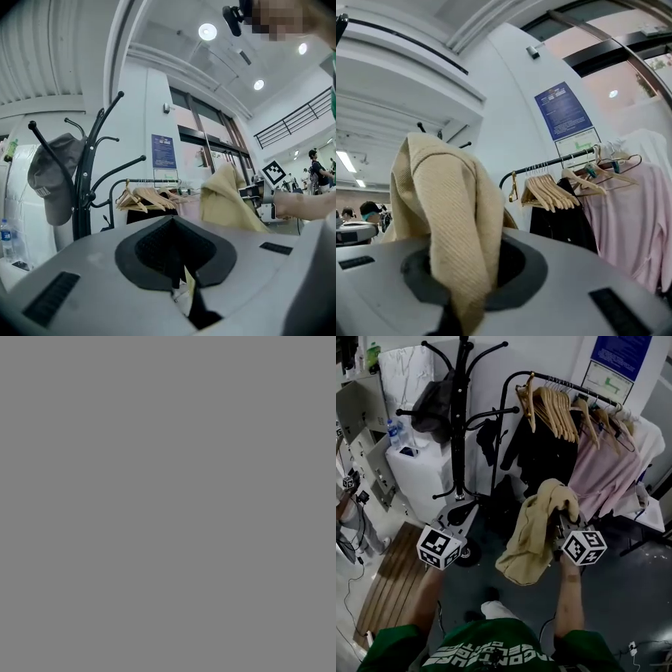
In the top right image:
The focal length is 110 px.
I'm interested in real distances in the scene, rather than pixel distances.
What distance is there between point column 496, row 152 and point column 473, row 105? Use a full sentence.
Point column 473, row 105 lies at a distance from point column 496, row 152 of about 64.0 cm.

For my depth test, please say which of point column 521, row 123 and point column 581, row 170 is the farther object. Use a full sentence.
Comparing how far point column 521, row 123 and point column 581, row 170 are from the camera, the farther is point column 521, row 123.

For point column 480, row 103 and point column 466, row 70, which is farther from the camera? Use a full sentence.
Given point column 480, row 103 and point column 466, row 70, the farther one from the lens is point column 466, row 70.

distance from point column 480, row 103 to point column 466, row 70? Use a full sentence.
Point column 466, row 70 lies at a distance from point column 480, row 103 of about 114.3 cm.

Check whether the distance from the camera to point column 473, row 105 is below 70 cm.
Nope.

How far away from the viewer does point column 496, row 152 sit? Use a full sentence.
The estimated depth of point column 496, row 152 from the camera is 112.2 cm.

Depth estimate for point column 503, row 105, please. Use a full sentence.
Point column 503, row 105 appears at a camera distance of 115.0 cm.

